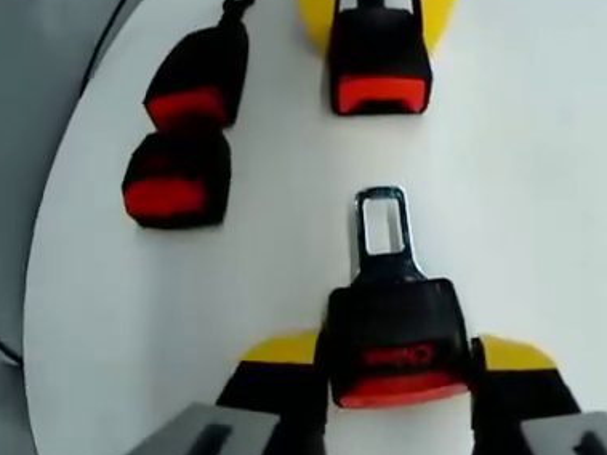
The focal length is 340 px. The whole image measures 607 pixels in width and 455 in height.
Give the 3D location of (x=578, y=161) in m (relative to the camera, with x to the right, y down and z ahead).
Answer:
(0.149, -0.034, 0.138)

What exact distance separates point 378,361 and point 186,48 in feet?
0.618

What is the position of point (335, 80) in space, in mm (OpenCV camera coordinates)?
(14, -71, 154)

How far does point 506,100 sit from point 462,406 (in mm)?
165

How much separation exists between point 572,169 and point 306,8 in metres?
0.171

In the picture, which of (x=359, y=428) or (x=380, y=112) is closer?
(x=359, y=428)

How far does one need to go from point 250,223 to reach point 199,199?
2.8 centimetres

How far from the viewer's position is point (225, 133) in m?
0.182

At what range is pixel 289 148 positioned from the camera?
171 mm

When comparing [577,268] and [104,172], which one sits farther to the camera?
[104,172]

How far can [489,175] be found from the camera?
146 mm

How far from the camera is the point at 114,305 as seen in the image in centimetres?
15.9

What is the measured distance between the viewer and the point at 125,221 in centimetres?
17.5

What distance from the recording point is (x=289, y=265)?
15.0 centimetres

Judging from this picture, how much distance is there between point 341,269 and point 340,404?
5.8 cm

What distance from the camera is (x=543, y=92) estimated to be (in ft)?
0.512

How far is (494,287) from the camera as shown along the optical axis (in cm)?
12.9

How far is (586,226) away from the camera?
0.126 metres

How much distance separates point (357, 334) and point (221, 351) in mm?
66

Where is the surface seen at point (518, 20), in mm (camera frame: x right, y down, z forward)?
(154, -156, 181)

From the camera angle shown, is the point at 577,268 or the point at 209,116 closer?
the point at 577,268
